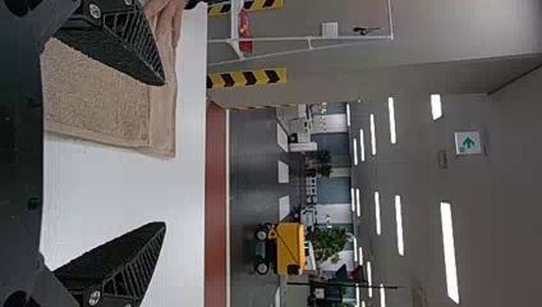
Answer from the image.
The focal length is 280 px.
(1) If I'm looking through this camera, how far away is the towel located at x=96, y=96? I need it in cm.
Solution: 30.9 centimetres
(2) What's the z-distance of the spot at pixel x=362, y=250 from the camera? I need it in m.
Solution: 10.407 metres
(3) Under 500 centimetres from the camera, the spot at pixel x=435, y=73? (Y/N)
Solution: Y
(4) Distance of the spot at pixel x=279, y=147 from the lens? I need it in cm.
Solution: 725.5 centimetres
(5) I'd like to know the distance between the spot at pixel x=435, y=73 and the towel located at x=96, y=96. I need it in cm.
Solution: 249.6 centimetres
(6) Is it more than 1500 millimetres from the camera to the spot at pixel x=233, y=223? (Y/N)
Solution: Y
